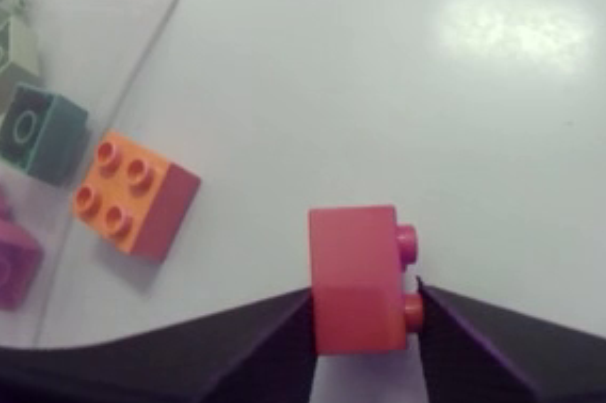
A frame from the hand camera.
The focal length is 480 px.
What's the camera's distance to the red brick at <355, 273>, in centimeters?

From the lens, the red brick at <355, 273> is about 9.7 centimeters away.

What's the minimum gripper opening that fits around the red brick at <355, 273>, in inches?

The breadth of the red brick at <355, 273> is about 0.8 inches.

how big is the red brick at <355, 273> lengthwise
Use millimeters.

Along its longest axis, the red brick at <355, 273> measures 30 millimeters.

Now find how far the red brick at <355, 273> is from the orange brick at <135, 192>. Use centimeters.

Measured point to point, the orange brick at <135, 192> and the red brick at <355, 273> are 8.0 centimeters apart.

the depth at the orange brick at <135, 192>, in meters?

The range from the camera to the orange brick at <135, 192> is 0.136 meters.

